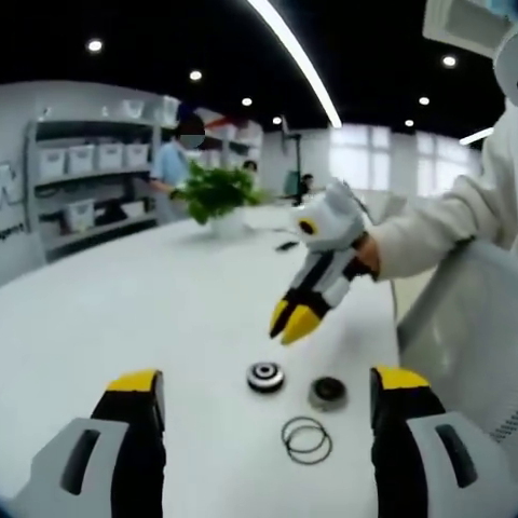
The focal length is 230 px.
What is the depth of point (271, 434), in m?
0.181
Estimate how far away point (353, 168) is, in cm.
414.6
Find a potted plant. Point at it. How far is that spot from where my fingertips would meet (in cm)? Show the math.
Where the fingertips would meet: at (268, 372), depth ≈ 11.6 cm
Potted plant: at (219, 194), depth ≈ 82.6 cm
Forward = object depth - fingertip depth = 82.6 - 11.6 = 71.0 cm
Right of the fingertips ≈ -16.2 cm
Down from the fingertips ≈ -32.1 cm
Total distance = √(forward² + right² + down²) = √(71.0² + (-16.2)² + (-32.1)²) = 79.6 cm
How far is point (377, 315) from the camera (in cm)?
37.1
